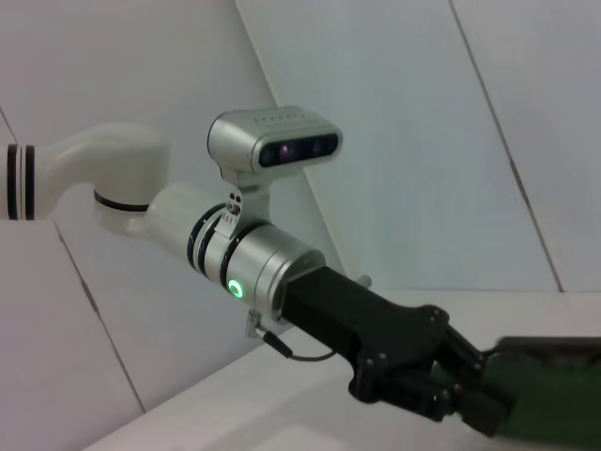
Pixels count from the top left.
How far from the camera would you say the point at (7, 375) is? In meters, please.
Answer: Close to 0.695 m.
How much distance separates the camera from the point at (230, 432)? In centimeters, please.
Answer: Around 61.8 cm.
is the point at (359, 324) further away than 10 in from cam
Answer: Yes
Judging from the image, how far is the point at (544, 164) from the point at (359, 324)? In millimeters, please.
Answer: That's roughly 315 mm.
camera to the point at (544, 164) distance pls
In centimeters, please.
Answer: About 57.5 cm.
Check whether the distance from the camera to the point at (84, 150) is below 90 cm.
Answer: Yes
